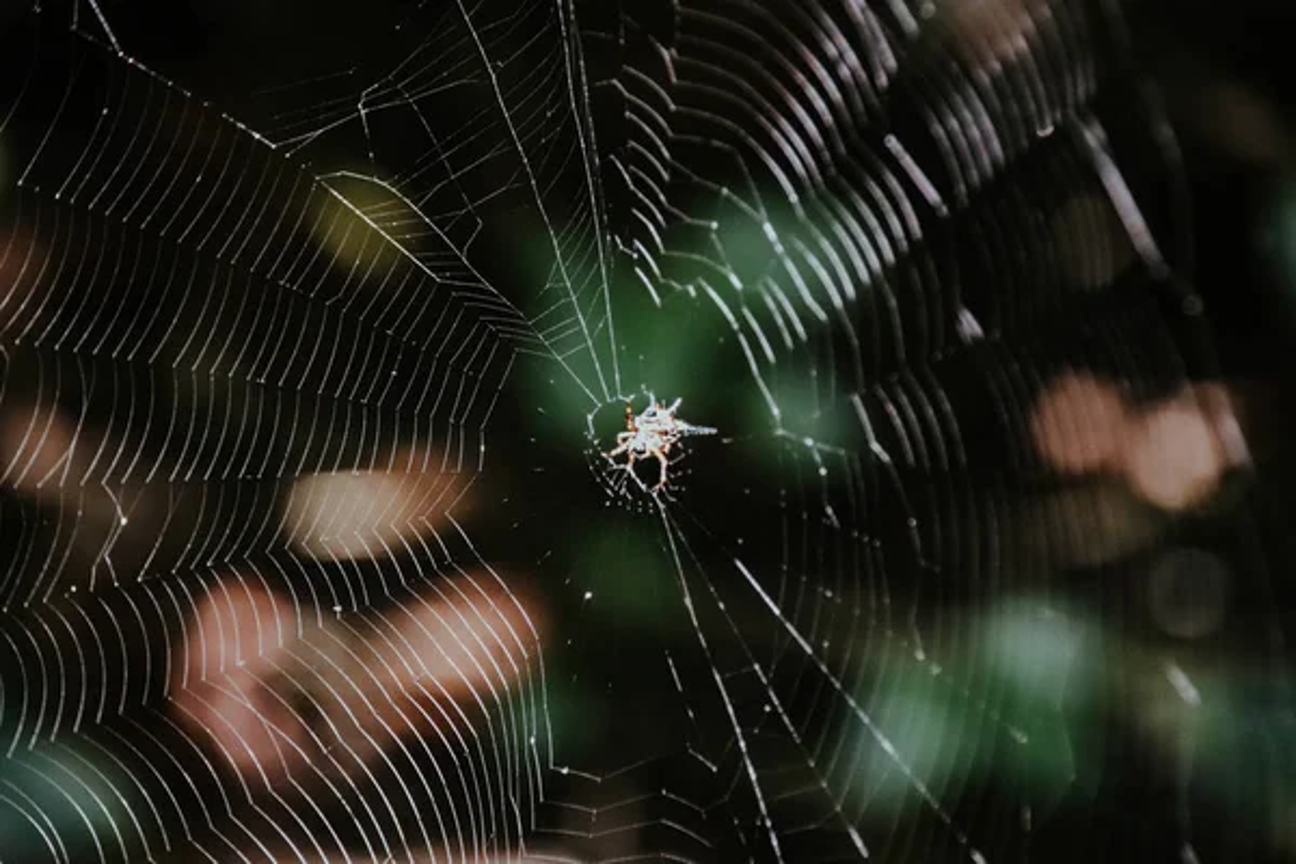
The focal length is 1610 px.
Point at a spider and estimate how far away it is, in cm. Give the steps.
Location: (653, 435)
Edge pixels: (608, 456), (681, 400)
Size in the image = sqrt((681 - 608)^2 + (456 - 400)^2) = 92 px
True size: about 1.2 cm
Distance from the camera = focal length * true size / size in the image = 1610 * 1.2 / 92 = 21.0 cm
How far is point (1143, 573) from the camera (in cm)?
14.9
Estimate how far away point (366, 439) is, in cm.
19.3
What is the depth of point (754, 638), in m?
0.205
